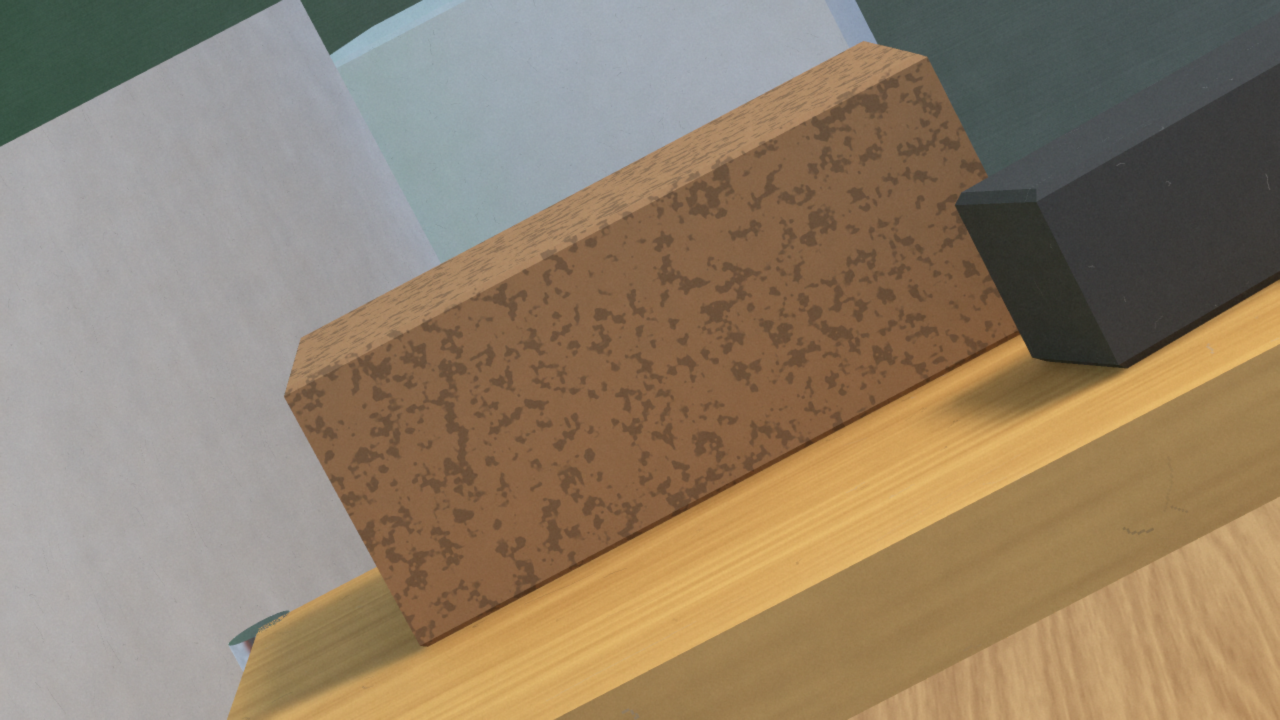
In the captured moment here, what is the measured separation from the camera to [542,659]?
409 mm

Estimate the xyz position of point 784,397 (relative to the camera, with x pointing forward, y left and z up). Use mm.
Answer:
(448, -19, -5)

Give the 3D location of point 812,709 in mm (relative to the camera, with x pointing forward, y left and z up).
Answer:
(378, -20, -40)

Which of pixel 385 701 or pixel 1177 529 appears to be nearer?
pixel 1177 529

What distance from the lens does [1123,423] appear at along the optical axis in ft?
1.231

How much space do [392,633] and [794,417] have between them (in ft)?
0.222

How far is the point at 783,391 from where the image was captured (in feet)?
1.469

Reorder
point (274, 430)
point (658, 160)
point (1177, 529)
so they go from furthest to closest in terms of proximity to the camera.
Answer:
point (274, 430) → point (658, 160) → point (1177, 529)

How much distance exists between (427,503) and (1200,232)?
112 millimetres

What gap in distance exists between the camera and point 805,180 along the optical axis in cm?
44.4

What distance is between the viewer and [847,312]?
0.447 m

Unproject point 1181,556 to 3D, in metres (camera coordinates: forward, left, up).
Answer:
(1.152, -0.187, -0.068)

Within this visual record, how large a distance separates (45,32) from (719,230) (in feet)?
13.103

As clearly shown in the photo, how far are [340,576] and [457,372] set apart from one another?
45.29 inches

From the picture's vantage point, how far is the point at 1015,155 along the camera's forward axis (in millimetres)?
4088

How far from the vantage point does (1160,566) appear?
115.3 centimetres

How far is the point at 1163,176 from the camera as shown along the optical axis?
398 millimetres

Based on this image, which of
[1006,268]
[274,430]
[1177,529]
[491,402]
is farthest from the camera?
[274,430]

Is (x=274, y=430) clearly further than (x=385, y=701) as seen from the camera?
Yes

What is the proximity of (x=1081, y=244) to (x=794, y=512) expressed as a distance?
5.1cm

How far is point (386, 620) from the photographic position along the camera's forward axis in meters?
0.482

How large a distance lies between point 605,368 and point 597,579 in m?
0.029
